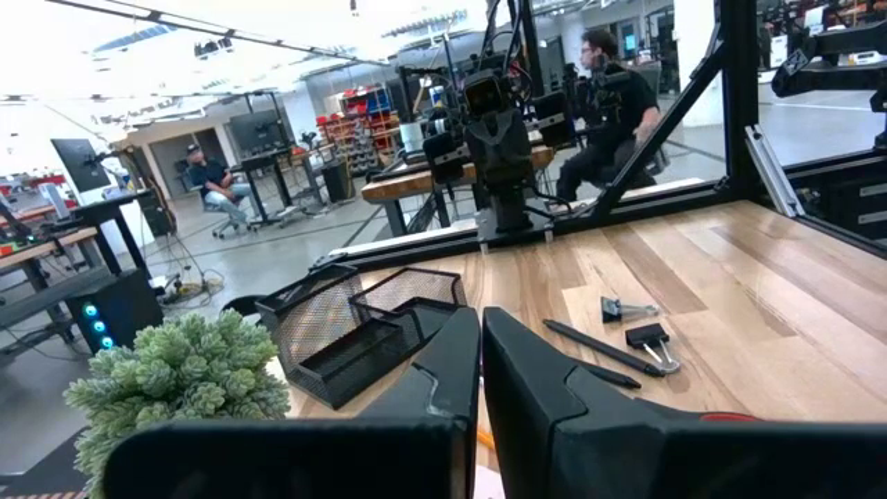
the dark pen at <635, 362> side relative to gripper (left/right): right
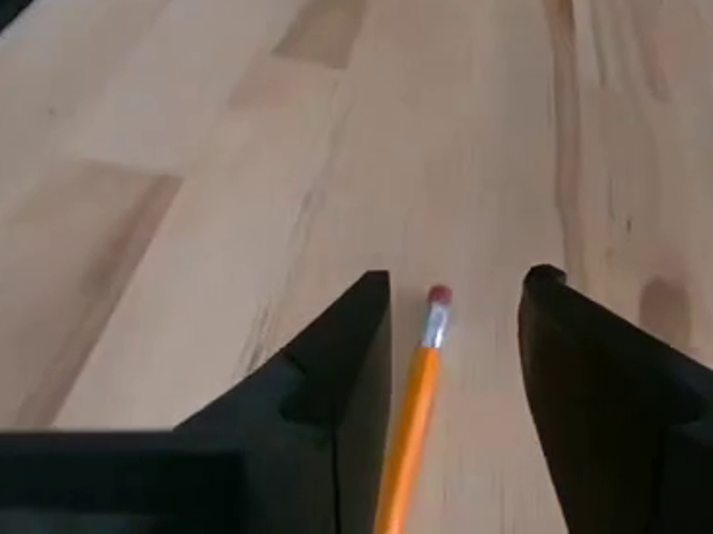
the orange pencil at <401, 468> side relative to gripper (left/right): left
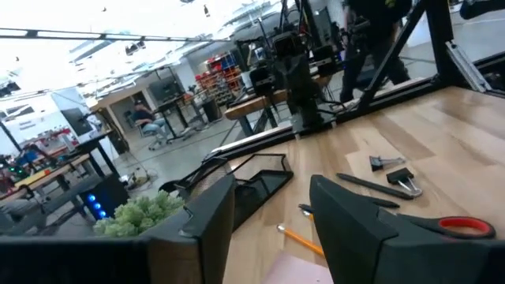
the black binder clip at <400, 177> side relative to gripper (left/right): right
